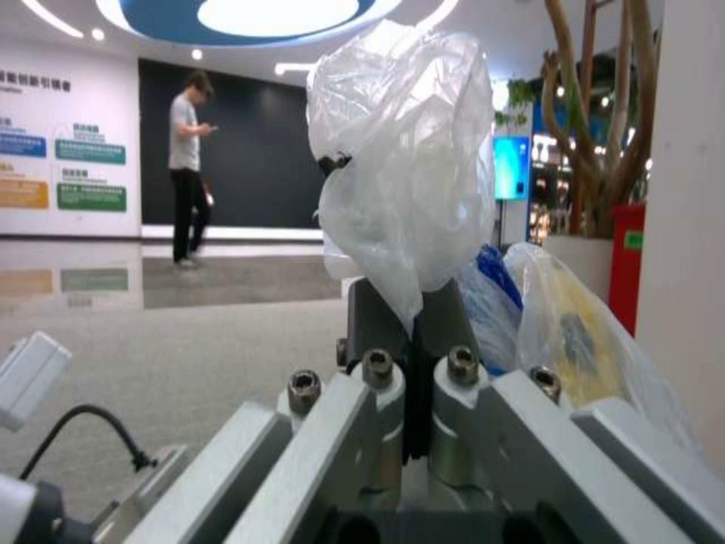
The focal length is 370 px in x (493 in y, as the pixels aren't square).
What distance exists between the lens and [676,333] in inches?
35.49

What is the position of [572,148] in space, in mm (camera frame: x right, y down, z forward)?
(815, -357, 1412)

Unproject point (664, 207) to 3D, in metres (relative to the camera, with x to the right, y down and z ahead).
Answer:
(0.769, -0.122, 0.926)

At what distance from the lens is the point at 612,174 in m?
1.36

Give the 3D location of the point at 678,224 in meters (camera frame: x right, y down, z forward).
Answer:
(0.782, -0.086, 0.898)

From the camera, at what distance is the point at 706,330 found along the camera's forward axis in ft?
2.78

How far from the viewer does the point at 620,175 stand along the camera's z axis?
1335 millimetres

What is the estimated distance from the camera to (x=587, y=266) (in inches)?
50.70

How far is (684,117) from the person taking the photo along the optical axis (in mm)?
882

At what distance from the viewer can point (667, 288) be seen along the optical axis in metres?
0.92

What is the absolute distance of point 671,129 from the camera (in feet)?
2.98

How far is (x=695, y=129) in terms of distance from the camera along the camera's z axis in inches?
34.02
